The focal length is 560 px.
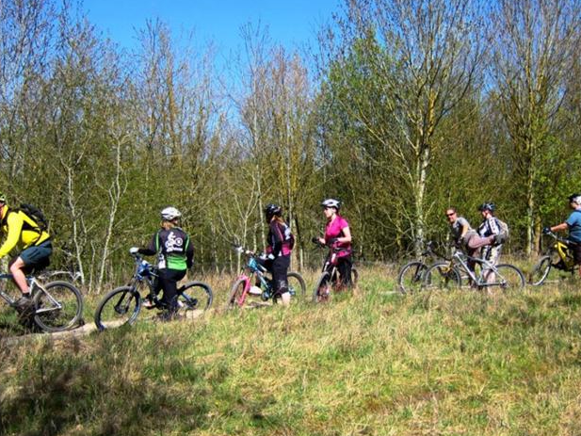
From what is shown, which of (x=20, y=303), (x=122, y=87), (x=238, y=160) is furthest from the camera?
(x=238, y=160)

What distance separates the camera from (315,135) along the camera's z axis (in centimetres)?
2161

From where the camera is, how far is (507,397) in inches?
187

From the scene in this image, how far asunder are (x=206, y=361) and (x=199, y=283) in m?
2.74

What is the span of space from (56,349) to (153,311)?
307 centimetres

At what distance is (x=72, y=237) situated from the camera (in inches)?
615

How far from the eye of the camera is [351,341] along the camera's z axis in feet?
20.2

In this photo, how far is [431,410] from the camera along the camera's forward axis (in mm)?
4504

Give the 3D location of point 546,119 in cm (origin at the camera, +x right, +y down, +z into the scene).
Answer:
(913, -352, 1969)

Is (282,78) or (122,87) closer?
(122,87)

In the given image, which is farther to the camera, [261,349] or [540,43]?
[540,43]

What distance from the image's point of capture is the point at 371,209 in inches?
859

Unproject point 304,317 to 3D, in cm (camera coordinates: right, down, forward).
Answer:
(19, 132, 730)

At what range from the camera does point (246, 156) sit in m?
21.9

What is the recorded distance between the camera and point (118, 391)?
500 cm

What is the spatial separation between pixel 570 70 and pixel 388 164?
26.3 ft

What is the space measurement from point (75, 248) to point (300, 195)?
9.47 m

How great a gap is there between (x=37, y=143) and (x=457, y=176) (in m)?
12.3

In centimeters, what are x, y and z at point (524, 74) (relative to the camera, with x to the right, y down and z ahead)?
(827, -504, 1953)

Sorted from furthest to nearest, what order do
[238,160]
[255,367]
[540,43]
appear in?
[238,160]
[540,43]
[255,367]

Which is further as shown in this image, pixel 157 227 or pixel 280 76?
pixel 280 76

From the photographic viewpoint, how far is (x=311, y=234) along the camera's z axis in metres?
23.3

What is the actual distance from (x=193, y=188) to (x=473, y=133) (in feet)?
36.5
